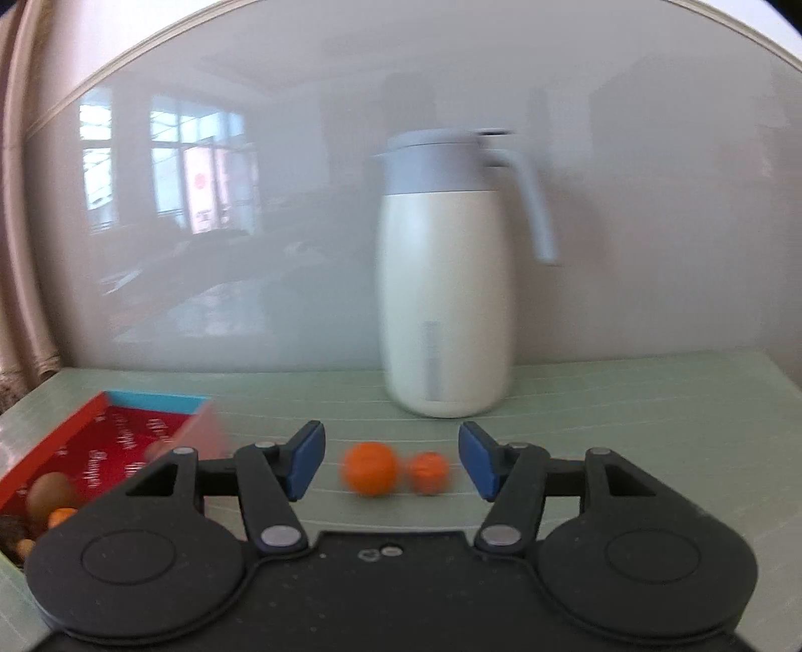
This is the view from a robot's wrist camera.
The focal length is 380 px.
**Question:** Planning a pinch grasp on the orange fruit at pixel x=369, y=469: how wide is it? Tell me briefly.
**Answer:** roughly 41 mm

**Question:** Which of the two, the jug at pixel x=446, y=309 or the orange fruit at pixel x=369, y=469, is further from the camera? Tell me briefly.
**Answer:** Probably the jug.

